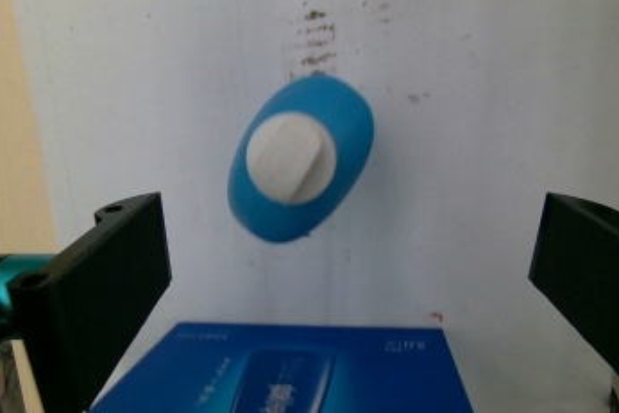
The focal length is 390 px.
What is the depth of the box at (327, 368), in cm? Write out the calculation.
Actual size ~ 24.1 cm
Edges: (135, 368), (455, 368)
Apparent size = 455 - 135 = 320 px
Depth = focal length * actual size / apparent size = 390 * 24.1 / 320 = 29.4 cm
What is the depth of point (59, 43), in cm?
33.7
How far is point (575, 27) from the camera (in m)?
0.29
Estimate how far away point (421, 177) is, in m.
0.32
